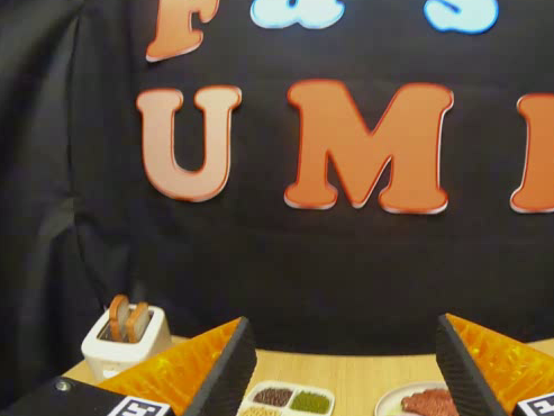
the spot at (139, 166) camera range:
35.5 inches
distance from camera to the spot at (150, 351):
20.8 inches
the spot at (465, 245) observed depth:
28.5 inches
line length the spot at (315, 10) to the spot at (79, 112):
27.6 inches
